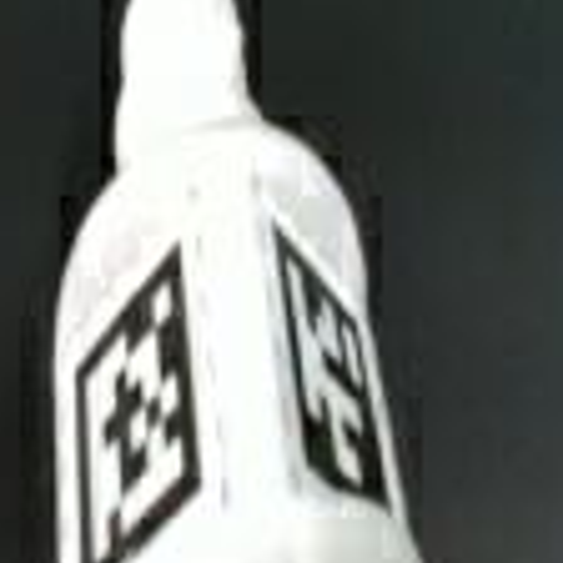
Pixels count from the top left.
[request] How far is it from pixel column 263, row 439 over to pixel column 309, row 419? Give it in centimeters. Reply in plain English.
[reply] Measured in 3D, the distance from pixel column 263, row 439 to pixel column 309, row 419 is 0.8 centimeters.
[request] Camera-to-pixel column 545, row 480 range? Give it in centimeters. Reply in plain English.
[reply] Along the camera's viewing axis, pixel column 545, row 480 is 14.1 centimeters out.
[request] Estimate depth: pixel column 399, row 329. Give it in centimeters. Reply in plain English.
[reply] From the lens, pixel column 399, row 329 is about 14.6 centimeters away.
[request] Judging from the image, how far is pixel column 148, row 158 from pixel column 228, row 495? Give it in centimeters. Reply in plain English.
[reply] The 3D distance between pixel column 148, row 158 and pixel column 228, row 495 comes to 3.1 centimeters.
[request] Now determine: pixel column 530, row 349 or pixel column 228, row 495, which is farther from the camera? Reply in plain English.
[reply] Depth comparison of pixel column 530, row 349 and pixel column 228, row 495: the farther is pixel column 530, row 349.
[request] Pixel column 309, row 419 is less than 12 centimeters from camera, true?
[reply] yes
[request] Report the depth value at pixel column 263, row 439. Give it in centimeters. Reply in plain English.
[reply] Pixel column 263, row 439 lies at roughly 8.6 centimeters from the camera.
